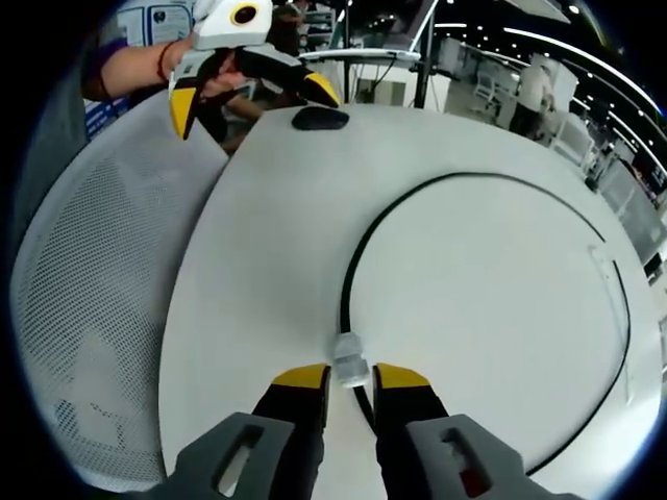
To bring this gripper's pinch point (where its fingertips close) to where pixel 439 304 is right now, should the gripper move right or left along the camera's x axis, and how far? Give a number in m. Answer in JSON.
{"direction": "right", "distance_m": 0.069}

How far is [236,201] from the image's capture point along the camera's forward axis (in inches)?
8.74

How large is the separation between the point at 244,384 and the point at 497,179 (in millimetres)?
393

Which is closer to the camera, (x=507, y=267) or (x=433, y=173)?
(x=507, y=267)

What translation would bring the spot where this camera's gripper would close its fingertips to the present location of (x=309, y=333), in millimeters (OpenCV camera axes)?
(-26, -11, 17)

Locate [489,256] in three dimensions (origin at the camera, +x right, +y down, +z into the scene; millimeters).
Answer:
(141, -2, 179)

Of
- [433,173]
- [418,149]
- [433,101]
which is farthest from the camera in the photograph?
[433,101]

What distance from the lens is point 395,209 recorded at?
211mm

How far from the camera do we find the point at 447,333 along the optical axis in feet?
0.461

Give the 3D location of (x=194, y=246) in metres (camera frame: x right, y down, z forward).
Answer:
(-0.148, -0.013, 0.186)

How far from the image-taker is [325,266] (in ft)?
0.570

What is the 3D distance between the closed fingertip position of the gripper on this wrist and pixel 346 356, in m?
0.008

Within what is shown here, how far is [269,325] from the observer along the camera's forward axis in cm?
14.5

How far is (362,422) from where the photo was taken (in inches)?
4.27

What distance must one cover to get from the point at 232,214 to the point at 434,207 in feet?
0.696

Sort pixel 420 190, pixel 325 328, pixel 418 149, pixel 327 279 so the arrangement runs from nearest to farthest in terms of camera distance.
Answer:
pixel 325 328, pixel 327 279, pixel 420 190, pixel 418 149

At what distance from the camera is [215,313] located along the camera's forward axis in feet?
0.487

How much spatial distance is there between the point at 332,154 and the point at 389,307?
218mm

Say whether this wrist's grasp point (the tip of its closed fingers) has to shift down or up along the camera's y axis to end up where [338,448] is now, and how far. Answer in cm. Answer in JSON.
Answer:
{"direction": "down", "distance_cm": 5.3}

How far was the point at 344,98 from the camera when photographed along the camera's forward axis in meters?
1.219

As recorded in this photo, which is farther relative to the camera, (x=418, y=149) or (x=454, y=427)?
(x=418, y=149)

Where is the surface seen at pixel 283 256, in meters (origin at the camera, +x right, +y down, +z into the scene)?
(-0.048, -0.002, 0.179)

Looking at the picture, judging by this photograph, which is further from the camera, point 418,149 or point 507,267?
point 418,149

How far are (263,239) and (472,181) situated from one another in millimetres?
270

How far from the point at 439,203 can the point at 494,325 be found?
13.9 centimetres

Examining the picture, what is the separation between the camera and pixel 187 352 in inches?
5.04

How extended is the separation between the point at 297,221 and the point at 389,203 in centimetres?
9.3
